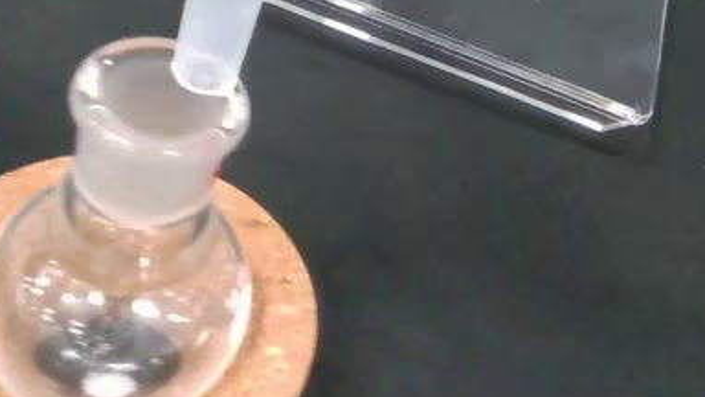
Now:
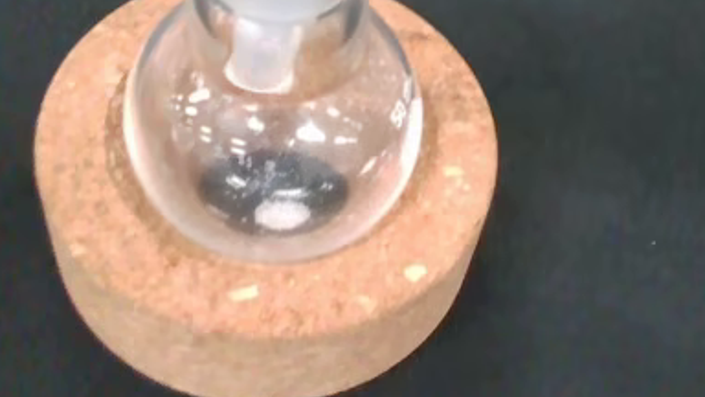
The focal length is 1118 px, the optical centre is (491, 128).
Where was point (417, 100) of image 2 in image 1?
[248, 284]
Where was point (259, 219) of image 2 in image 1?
[90, 390]
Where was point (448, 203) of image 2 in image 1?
[266, 380]
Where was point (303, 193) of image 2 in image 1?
[133, 367]
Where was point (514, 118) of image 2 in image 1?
[340, 291]
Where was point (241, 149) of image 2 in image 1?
[79, 329]
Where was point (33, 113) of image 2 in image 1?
out of view
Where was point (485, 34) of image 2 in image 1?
[320, 210]
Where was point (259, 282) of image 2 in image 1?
out of view
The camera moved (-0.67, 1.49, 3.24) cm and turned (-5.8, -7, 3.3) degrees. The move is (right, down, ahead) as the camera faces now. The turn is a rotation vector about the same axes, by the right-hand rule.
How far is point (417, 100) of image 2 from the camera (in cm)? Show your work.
In image 1: (248, 284)
Lens distortion: small
Without the rotation = (248, 284) rotated by (5.8, 7, -3.3) degrees = (395, 177)
Disparity in y = 177 - 100 = 77 px
Pixels from centre = 177 - 128 = 49 px
Depth = (focal length * move down - pixels from centre * move ahead) / disparity = (1118 * 1.49 - 49 * 3.24) / 77 = (1665.82 - 158.76) / 77 = 1507.06 / 77 = 19.6 cm
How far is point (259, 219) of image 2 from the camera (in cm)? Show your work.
In image 1: (90, 390)
Lens distortion: small
Without the rotation = (90, 390) rotated by (5.8, 7, -3.3) degrees = (256, 284)
Disparity in y = 284 - 219 = 65 px
Pixels from centre = 284 - 128 = 156 px
Depth = (focal length * move down - pixels from centre * move ahead) / disparity = (1118 * 1.49 - 156 * 3.24) / 65 = (1665.82 - 505.44) / 65 = 1160.38 / 65 = 17.9 cm
